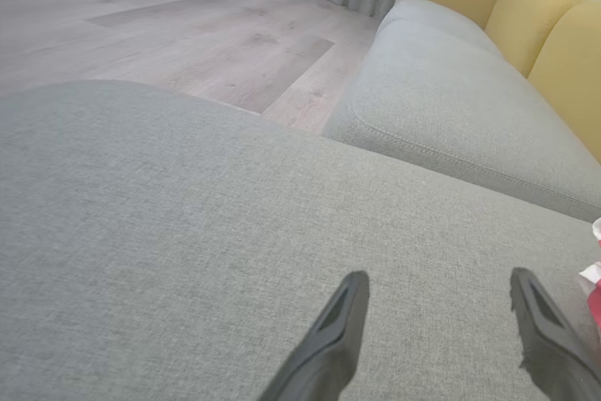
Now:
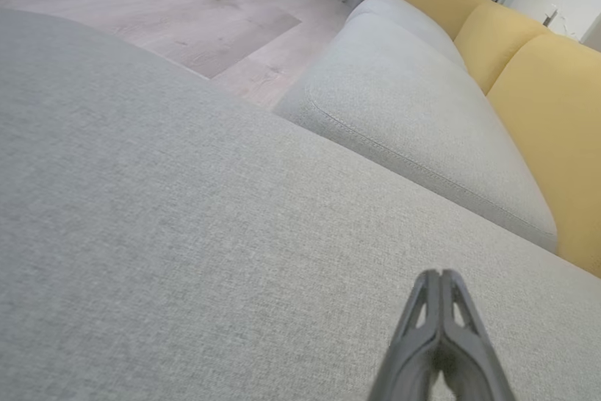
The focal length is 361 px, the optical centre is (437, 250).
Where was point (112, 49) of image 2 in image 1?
[166, 101]
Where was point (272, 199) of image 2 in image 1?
[334, 224]
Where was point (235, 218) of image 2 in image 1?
[300, 251]
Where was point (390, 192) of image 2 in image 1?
[449, 198]
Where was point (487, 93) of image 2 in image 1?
[528, 76]
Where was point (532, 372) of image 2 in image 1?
out of view
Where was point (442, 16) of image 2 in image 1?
[469, 8]
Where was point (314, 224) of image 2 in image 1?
[378, 245]
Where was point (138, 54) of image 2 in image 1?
[191, 101]
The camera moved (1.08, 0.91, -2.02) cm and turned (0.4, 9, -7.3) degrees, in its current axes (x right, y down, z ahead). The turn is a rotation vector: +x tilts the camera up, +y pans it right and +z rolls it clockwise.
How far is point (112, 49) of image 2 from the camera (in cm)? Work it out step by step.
Same point in image 1: (166, 101)
Lens distortion: too large to triangulate
Depth by eye ~ 29.5 cm
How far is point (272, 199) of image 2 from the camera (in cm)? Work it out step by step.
Same point in image 1: (334, 224)
Lens distortion: small
Without the rotation = (334, 224) rotated by (-0.4, -9, 7.3) degrees = (274, 208)
Disparity in y = 208 - 199 = 9 px, too small to triangulate
Depth by eye ~ 25.2 cm
